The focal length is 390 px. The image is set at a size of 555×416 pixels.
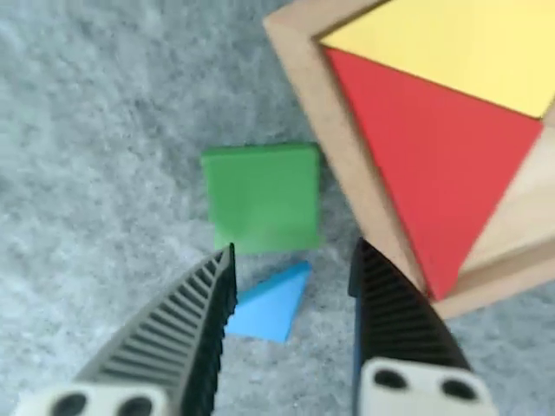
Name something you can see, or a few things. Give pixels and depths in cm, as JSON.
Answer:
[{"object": "green square", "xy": [264, 198], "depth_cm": 11.8}, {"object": "small light-blue triangle", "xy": [273, 303], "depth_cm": 13.6}]

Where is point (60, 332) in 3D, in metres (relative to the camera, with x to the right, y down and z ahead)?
(-0.079, 0.049, 0.150)

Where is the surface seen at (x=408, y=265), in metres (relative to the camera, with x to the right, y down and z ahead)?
(0.046, 0.020, 0.130)

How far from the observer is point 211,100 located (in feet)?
0.369

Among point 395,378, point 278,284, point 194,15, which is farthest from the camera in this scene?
point 278,284

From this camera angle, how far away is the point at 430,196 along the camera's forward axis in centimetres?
11.8

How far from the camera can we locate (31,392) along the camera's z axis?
0.546 feet

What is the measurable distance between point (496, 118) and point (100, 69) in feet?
0.358

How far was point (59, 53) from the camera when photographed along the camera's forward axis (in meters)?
0.107

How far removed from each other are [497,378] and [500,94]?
4.83 inches

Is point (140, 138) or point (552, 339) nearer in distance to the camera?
point (140, 138)

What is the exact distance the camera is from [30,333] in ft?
0.490

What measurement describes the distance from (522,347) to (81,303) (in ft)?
0.559

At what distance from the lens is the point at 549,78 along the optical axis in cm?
10.3

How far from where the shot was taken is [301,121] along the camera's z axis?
115 mm

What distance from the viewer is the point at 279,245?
12.5cm

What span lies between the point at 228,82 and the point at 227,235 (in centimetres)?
4.6
